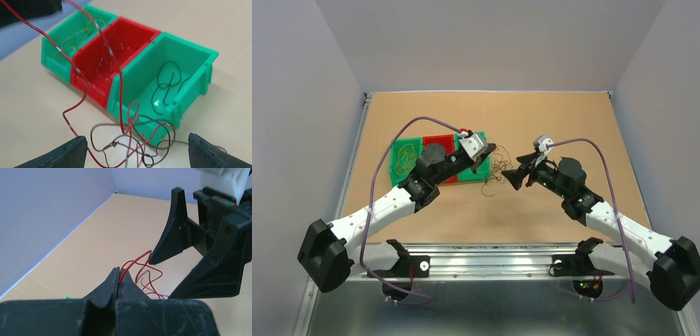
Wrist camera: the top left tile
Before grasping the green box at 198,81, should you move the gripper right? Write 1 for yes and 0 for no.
1
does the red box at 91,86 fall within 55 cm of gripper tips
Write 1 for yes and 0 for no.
1
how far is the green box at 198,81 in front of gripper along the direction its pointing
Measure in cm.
18.0 cm from the fingertips.
